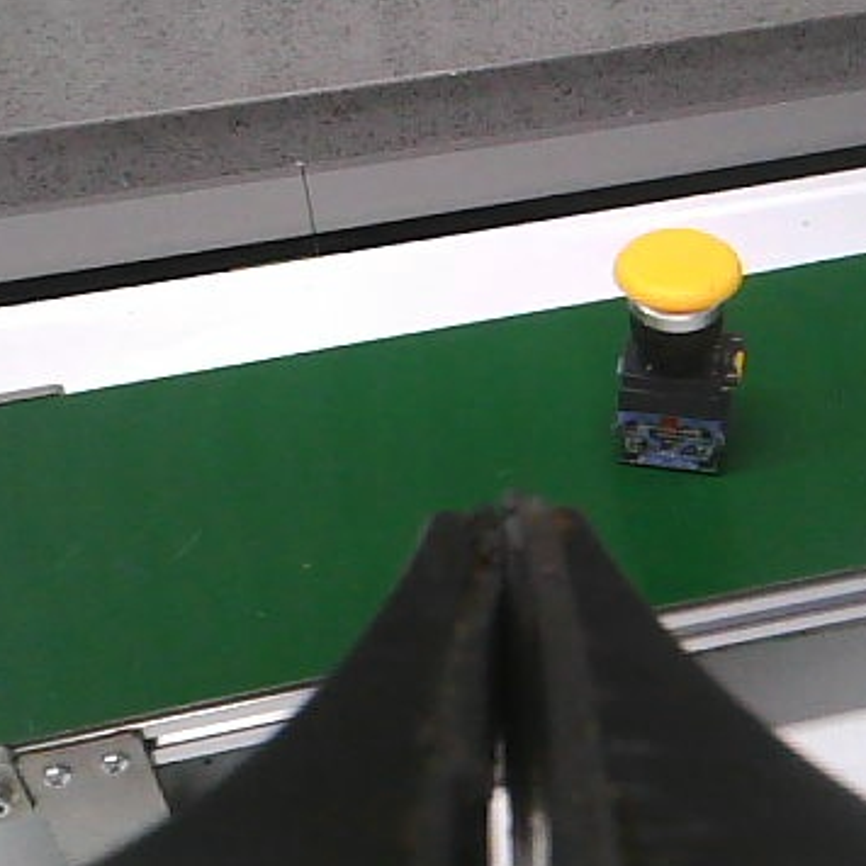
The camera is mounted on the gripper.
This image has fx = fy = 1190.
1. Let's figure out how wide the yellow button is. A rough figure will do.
37 mm
